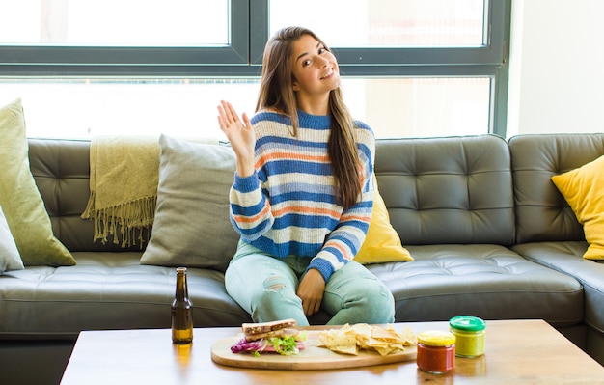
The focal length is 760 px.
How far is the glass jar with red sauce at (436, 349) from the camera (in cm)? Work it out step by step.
Endpoints: (436, 330), (436, 374)
Physical size ≈ 8.7 cm
Apparent size = 374 - 330 = 44 px
Depth = focal length * physical size / apparent size = 760 * 8.7 / 44 = 150.3 cm
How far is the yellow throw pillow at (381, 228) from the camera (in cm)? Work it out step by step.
Endpoints: (375, 182), (412, 260)
Physical size ≈ 30.1 cm
Apparent size = sqrt((412 - 375)^2 + (260 - 182)^2) = 86 px
Depth = focal length * physical size / apparent size = 760 * 30.1 / 86 = 266.0 cm
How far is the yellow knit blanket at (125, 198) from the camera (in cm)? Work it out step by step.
Endpoints: (135, 135), (121, 247)
Physical size ≈ 40.5 cm
Apparent size = sqrt((135 - 121)^2 + (247 - 135)^2) = 113 px
Depth = focal length * physical size / apparent size = 760 * 40.5 / 113 = 272.4 cm
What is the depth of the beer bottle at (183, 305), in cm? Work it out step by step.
Endpoints: (182, 267), (182, 344)
Physical size ≈ 16.8 cm
Apparent size = 344 - 267 = 77 px
Depth = focal length * physical size / apparent size = 760 * 16.8 / 77 = 165.8 cm
